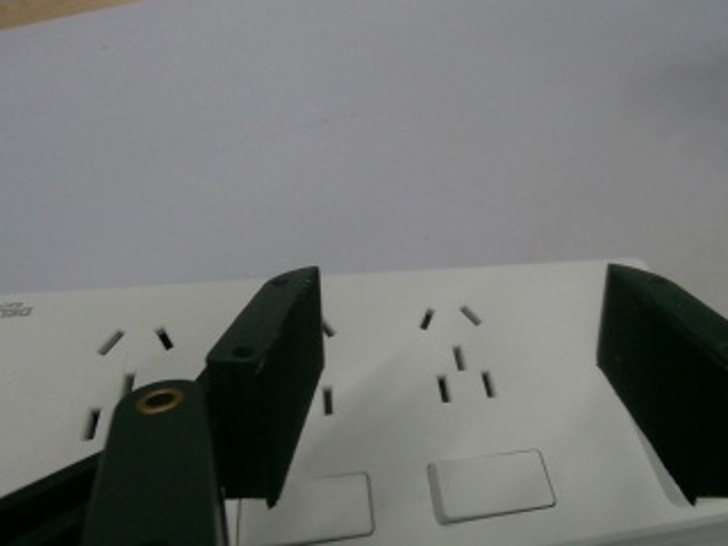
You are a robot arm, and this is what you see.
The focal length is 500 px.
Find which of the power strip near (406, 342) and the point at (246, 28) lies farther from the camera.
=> the point at (246, 28)
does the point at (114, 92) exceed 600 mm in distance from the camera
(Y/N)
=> N
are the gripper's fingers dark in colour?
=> yes, the gripper's fingers are dark, close to black.
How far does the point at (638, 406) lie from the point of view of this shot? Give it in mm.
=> 83 mm
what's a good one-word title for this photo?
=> outlets
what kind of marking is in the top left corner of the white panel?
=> there's some small grey lettering printed there.
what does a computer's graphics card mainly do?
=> it mainly handles drawing images and video for the screen.
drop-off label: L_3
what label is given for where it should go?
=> it's L_3
